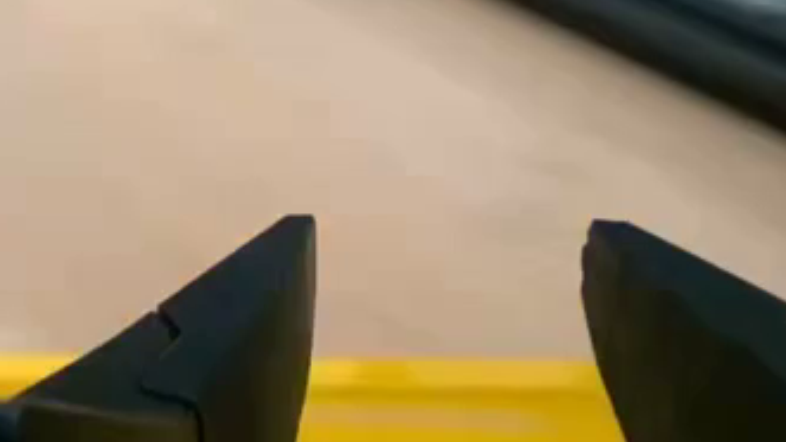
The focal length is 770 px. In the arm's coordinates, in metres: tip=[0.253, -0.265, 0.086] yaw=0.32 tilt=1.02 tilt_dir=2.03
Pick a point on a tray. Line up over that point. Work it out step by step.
Tray: at (393, 393)
Where the gripper would land: (496, 410)
Gap right in the picture ≈ -0.015 m
Gap up in the picture ≈ -0.010 m (measured in the arm's xy plane; from this camera angle, the point appears above the landing spot)
Picture right, in the arm's axes = (cos(yaw), sin(yaw)) = (cos(0.32), sin(0.32)) = (0.949, 0.315)
Picture up, in the arm's axes = (-sin(yaw), cos(yaw)) = (-0.315, 0.949)
Move = gap right × picture right + gap up × picture up = -0.015 × (0.949, 0.315) + (-0.010) × (-0.315, 0.949) = (-0.011, -0.014) m
Goal = tip + move = (0.253, -0.265) + (-0.011, -0.014) = (0.242, -0.279) m
Distance to move = √((-0.011)² + (-0.014)²) = 0.018 m
Lined up before the move (within 0.02 m)? 0.018 < 0.02, so yes
